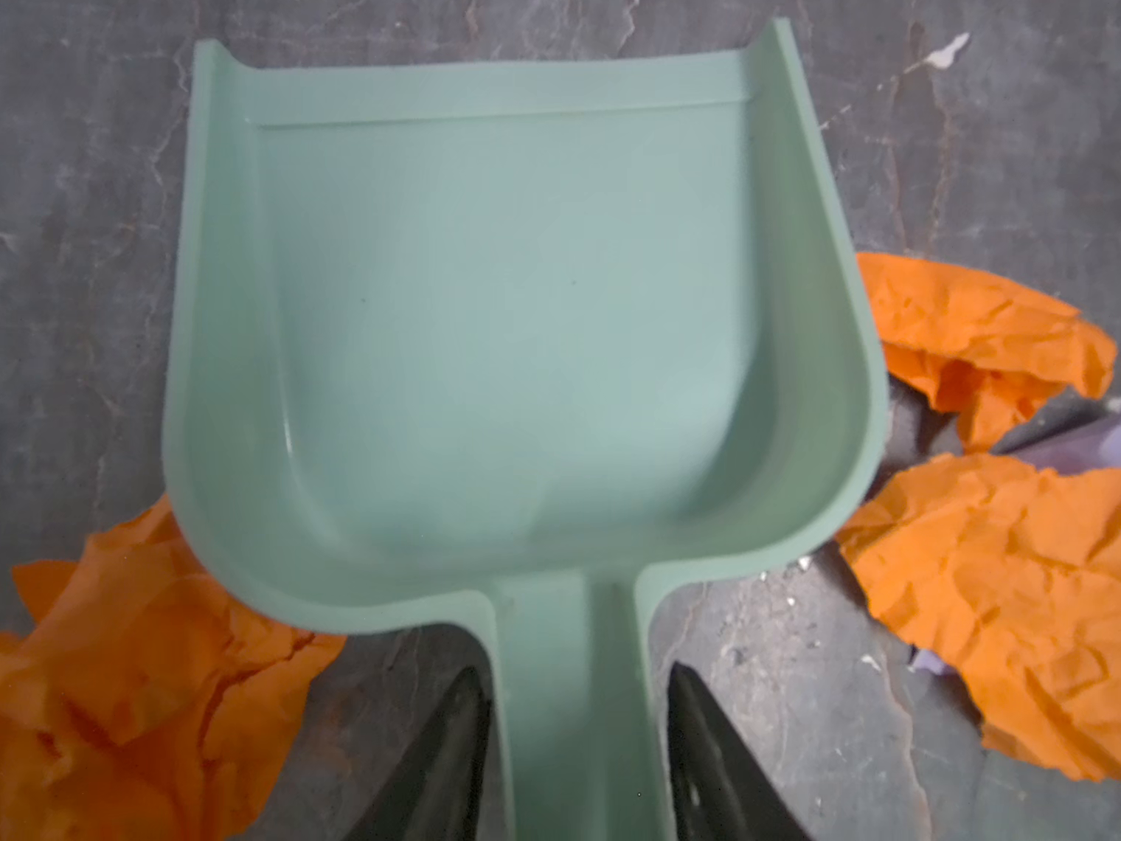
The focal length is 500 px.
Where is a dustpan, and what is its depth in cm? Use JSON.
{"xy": [520, 301], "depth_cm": 12.2}
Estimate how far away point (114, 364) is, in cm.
11.8
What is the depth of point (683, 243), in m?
0.127
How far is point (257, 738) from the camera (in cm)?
10.1
